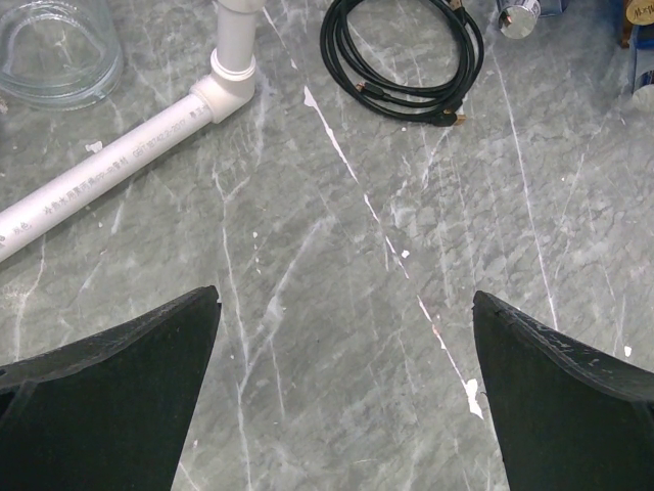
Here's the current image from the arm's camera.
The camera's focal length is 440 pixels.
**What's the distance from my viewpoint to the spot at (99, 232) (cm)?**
34 centimetres

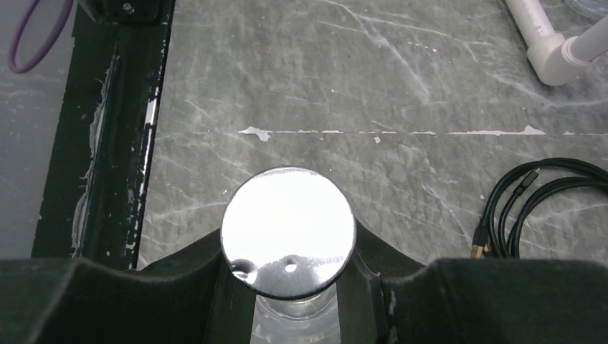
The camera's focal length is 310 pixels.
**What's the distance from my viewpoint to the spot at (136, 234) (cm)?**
34 centimetres

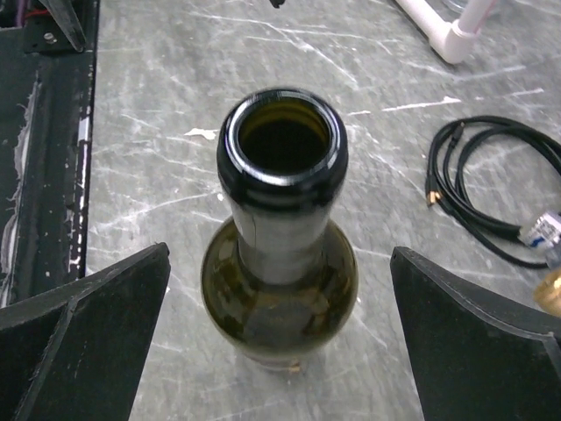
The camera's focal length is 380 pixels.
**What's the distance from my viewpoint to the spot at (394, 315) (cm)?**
35 centimetres

